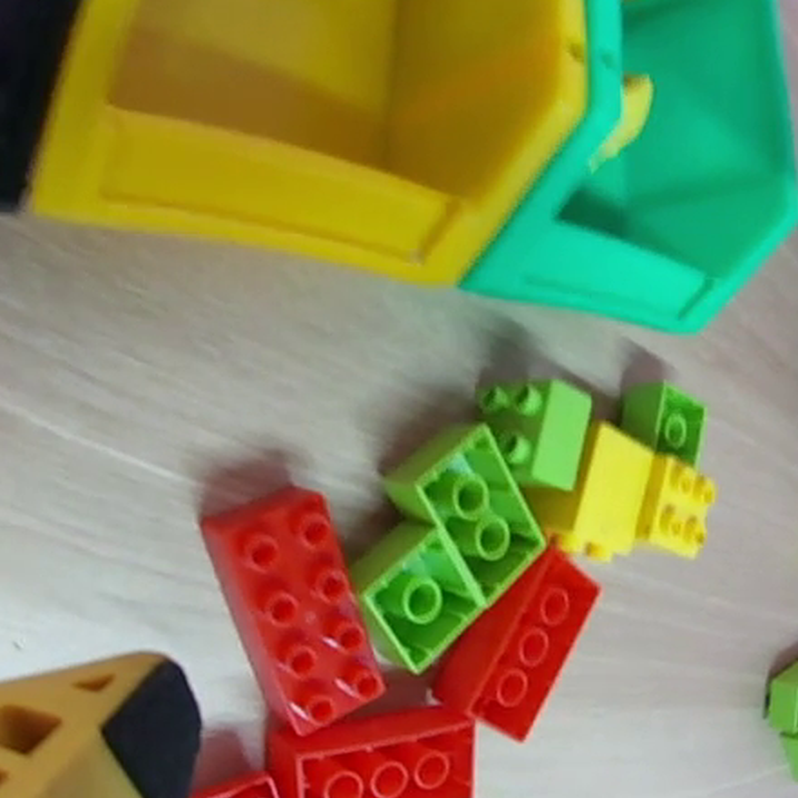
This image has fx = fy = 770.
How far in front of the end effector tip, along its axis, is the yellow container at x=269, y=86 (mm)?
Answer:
162
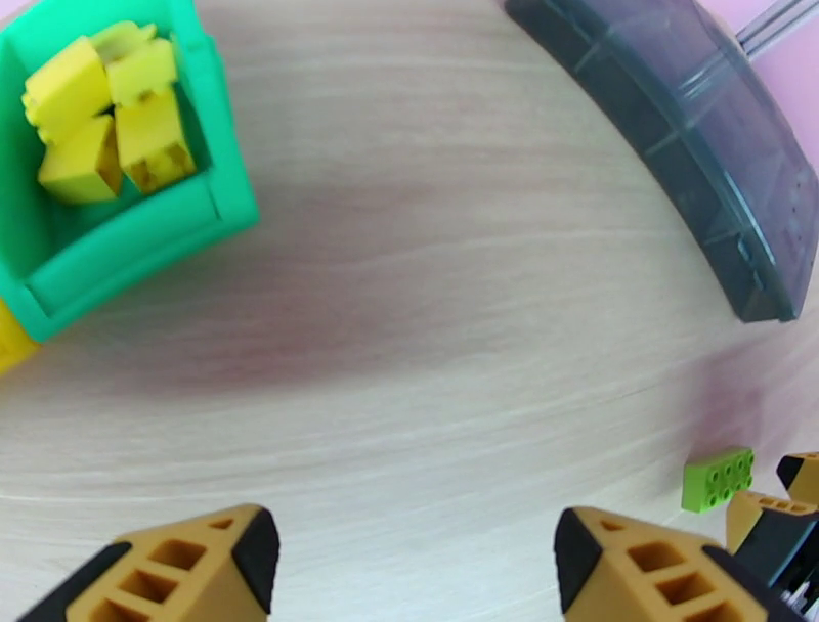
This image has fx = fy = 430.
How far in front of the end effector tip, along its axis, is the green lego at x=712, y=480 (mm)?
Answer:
72
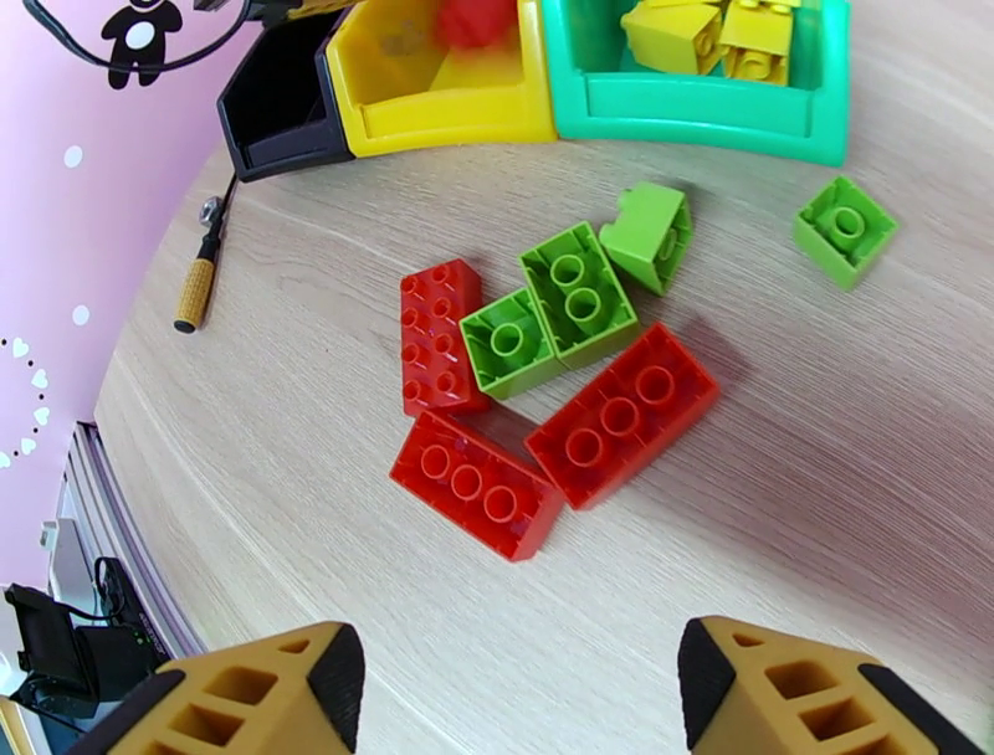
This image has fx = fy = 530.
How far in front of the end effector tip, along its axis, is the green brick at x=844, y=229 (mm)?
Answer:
111
